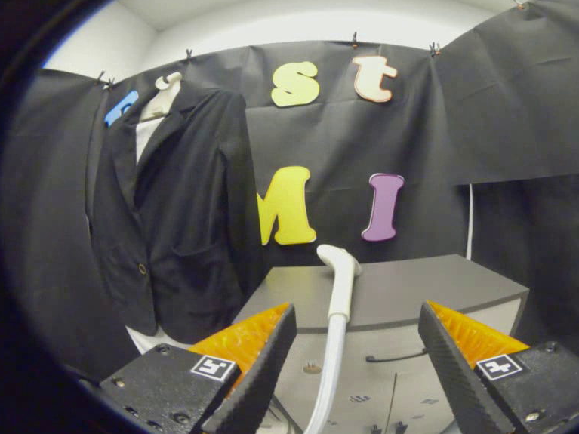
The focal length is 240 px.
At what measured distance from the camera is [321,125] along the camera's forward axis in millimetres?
865

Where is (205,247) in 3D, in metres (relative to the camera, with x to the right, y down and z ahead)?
(-0.159, 0.062, 0.430)

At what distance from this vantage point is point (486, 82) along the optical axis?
469 mm

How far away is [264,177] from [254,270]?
491mm

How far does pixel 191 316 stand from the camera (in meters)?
0.423

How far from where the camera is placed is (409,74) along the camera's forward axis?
0.776 metres

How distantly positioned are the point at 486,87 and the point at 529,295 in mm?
828

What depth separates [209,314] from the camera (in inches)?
16.58

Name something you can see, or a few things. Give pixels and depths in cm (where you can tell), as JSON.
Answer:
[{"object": "white hanger", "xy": [166, 93]}, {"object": "grey cabinet", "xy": [414, 287], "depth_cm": 41.0}, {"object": "black jacket", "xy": [172, 217], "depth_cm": 43.6}, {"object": "dark handle", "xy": [396, 357], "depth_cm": 31.6}]

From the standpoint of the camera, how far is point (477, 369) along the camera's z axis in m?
0.051

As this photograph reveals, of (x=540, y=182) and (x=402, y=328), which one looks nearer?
(x=402, y=328)

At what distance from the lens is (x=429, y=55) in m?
0.737

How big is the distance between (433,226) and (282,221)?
593 millimetres

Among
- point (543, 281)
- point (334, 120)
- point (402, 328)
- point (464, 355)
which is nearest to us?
point (464, 355)

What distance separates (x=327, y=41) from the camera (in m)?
0.828

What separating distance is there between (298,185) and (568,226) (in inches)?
35.86

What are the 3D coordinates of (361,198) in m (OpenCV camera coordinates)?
(0.268, -0.079, 0.886)
